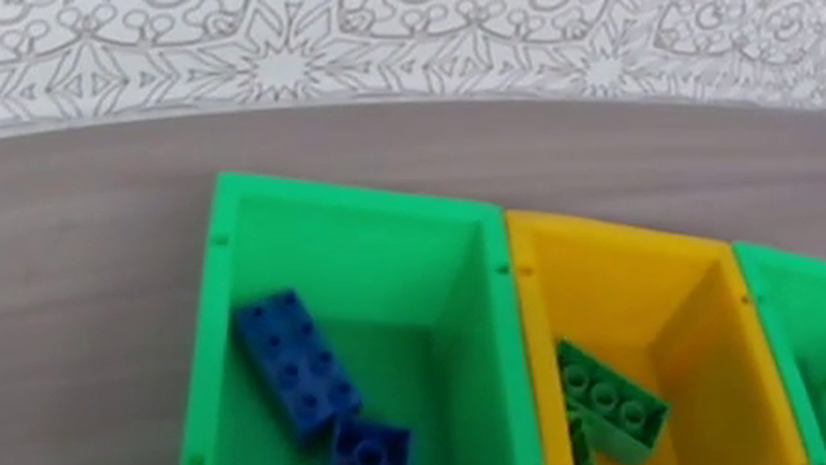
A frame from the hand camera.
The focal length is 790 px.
If the two objects switched spots, which would shift left in the camera's view, the smaller green brick @ (621, 411) or the blue brick @ (284, 344)?
Options: the smaller green brick | the blue brick
-> the smaller green brick
Would swinging the camera left bring the blue brick @ (284, 344) closer to the middle of the image?
Options: yes | no
-> yes
